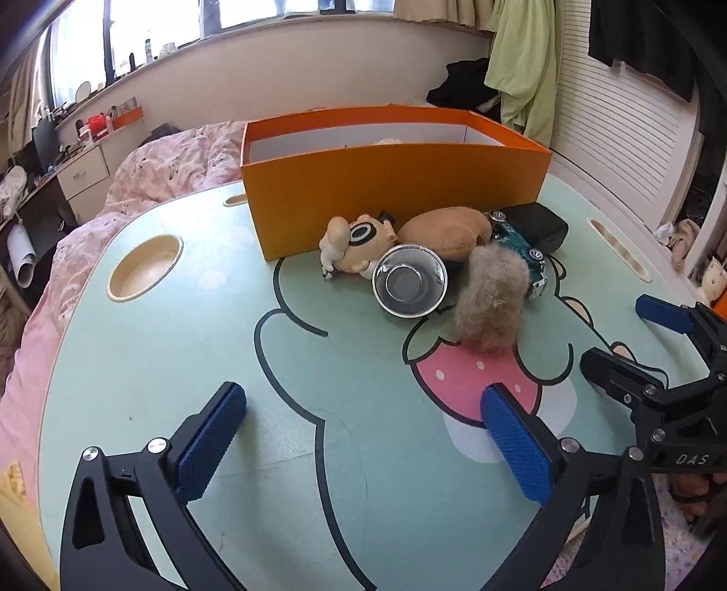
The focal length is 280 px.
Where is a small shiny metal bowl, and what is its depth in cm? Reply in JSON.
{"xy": [410, 276], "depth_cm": 13.5}
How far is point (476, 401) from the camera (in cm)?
11.1
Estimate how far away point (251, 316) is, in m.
0.142
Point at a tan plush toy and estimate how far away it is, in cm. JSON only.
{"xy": [450, 232], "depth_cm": 13.0}
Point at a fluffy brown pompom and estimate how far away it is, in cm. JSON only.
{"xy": [488, 308], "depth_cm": 10.8}
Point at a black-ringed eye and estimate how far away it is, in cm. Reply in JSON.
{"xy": [362, 232], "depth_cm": 13.5}
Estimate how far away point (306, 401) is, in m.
0.112
